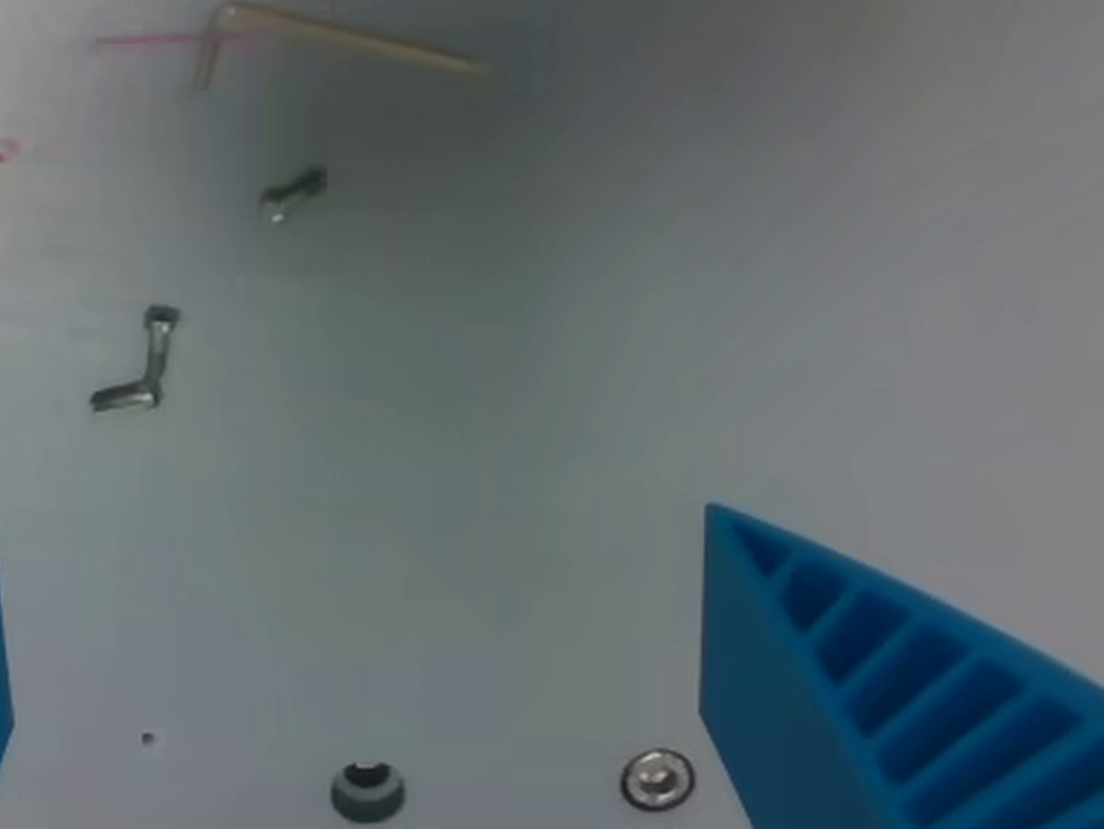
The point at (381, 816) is 0.0 cm above the table.
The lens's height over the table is 36.1 cm.
